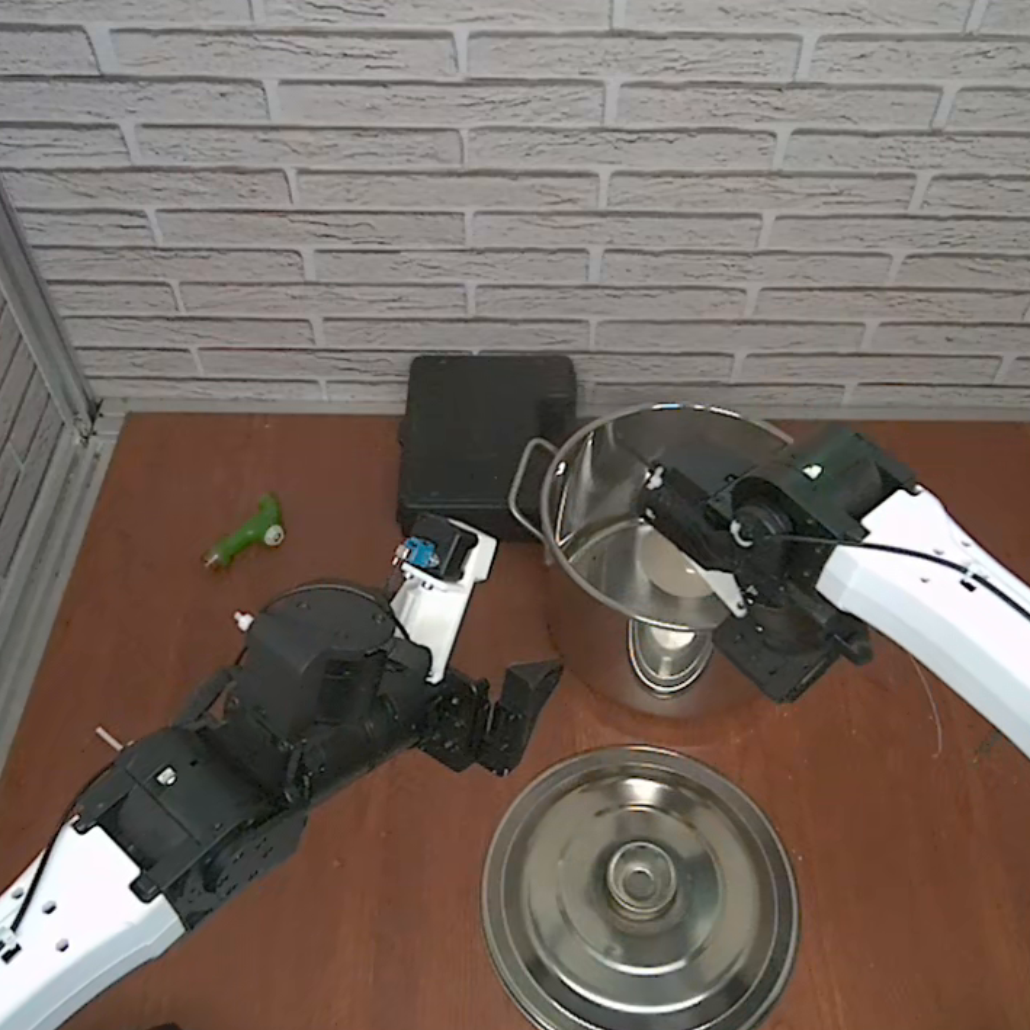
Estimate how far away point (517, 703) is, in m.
0.623
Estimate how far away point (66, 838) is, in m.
0.484
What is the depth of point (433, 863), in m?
0.896
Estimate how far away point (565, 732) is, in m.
0.975
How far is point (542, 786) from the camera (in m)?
0.938
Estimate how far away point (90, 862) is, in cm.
47.8
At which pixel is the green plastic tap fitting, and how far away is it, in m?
(263, 525), 1.097 m
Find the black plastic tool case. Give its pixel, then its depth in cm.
(468, 419), 116.0 cm
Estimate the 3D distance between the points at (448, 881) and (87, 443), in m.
0.688
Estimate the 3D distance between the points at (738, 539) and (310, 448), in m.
0.741
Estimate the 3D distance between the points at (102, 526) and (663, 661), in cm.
61.8
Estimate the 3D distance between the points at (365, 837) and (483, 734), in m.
0.339
